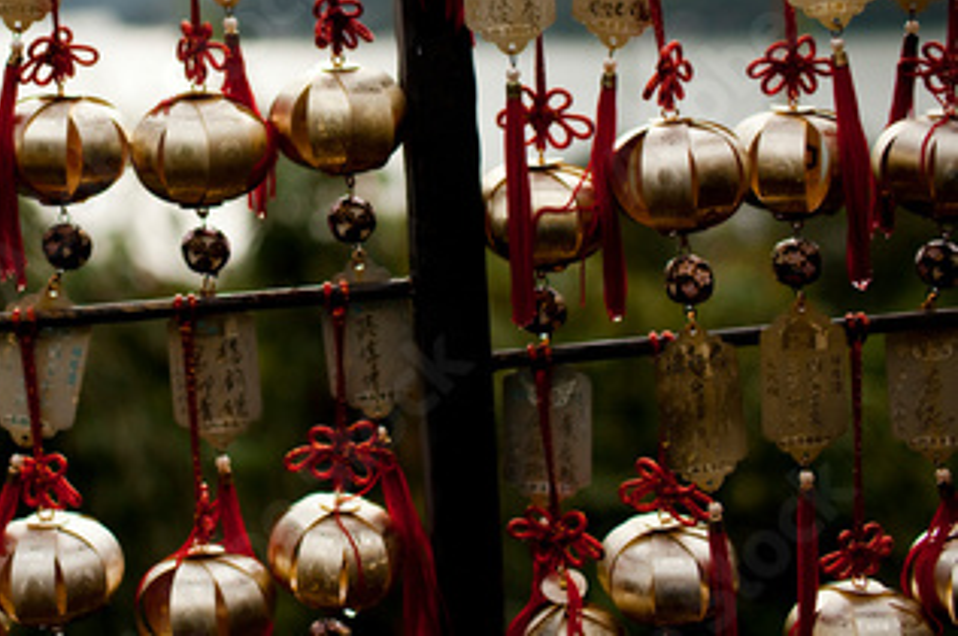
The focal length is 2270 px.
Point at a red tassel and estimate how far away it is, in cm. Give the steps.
Location: (853, 171)
Edges: (838, 43), (865, 286)
Apparent span = sqrt((865 - 838)^2 + (286 - 43)^2) = 244 px
Actual span: about 10.5 cm
Depth = focal length * actual span / apparent span = 2270 * 10.5 / 244 = 97.7 cm
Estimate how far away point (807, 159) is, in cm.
97.3
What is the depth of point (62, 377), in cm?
98.8
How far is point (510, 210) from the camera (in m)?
0.968
